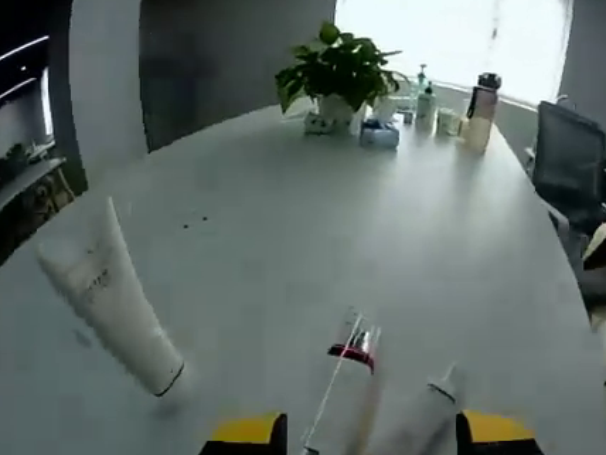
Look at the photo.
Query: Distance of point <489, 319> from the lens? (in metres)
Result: 0.263
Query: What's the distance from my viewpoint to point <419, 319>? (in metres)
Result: 0.275
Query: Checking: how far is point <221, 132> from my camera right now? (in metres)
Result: 1.039
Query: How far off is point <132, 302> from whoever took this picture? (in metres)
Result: 0.166
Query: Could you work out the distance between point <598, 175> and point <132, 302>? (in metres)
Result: 1.490
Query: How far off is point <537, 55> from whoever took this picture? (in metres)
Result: 1.418
